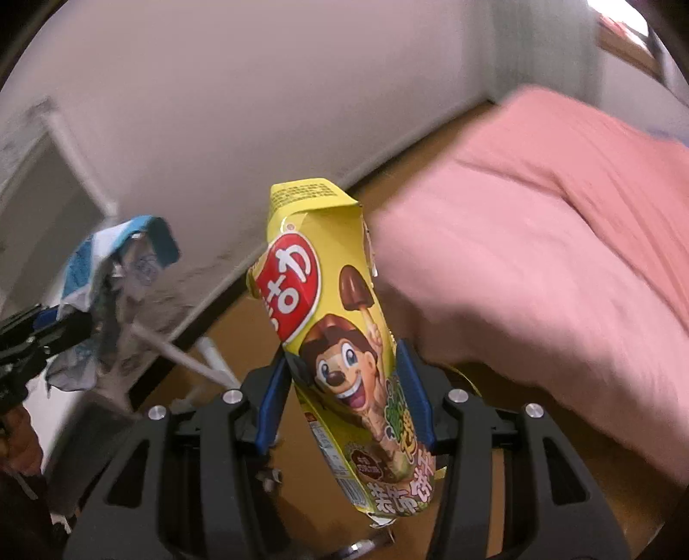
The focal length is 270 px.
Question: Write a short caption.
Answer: A gripper holds a yellow cartoon snack package in a bedroom.

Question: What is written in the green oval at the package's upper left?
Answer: The oval at the package's upper left is red, not green, with white lettering.

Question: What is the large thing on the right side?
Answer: A bed with pink bedding

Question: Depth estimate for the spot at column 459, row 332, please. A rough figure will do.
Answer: 42 cm

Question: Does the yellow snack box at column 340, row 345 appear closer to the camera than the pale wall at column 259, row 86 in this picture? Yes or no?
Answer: yes

